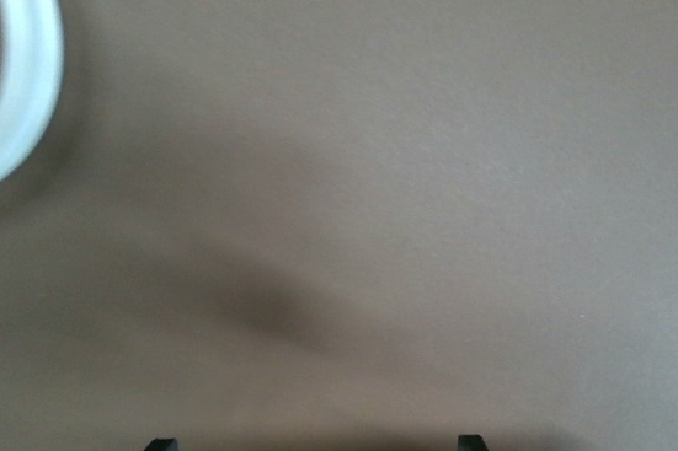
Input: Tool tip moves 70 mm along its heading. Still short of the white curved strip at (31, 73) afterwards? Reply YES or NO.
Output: NO
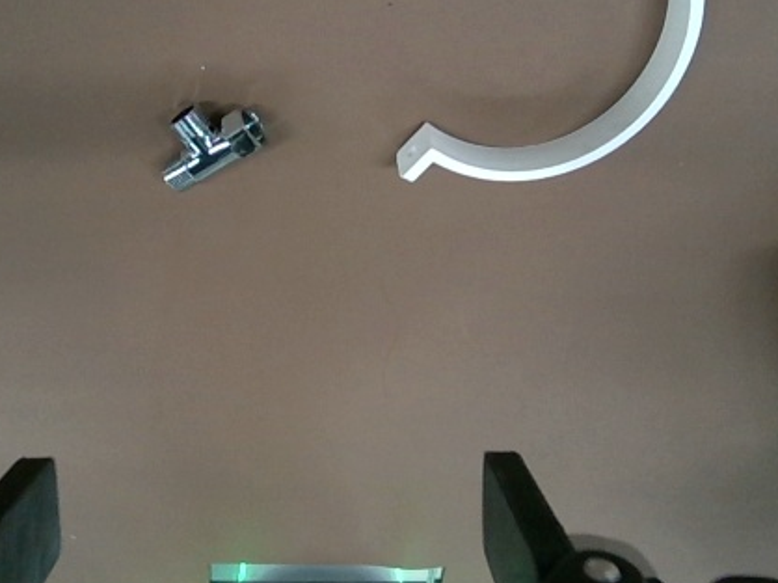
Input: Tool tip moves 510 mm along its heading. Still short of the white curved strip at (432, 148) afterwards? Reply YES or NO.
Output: NO
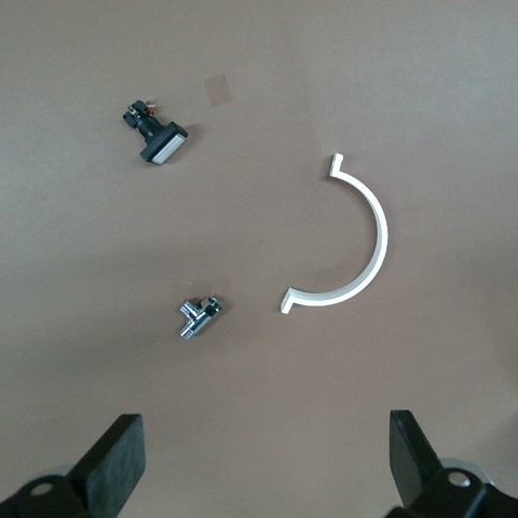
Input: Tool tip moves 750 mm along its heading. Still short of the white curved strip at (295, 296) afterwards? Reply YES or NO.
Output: NO
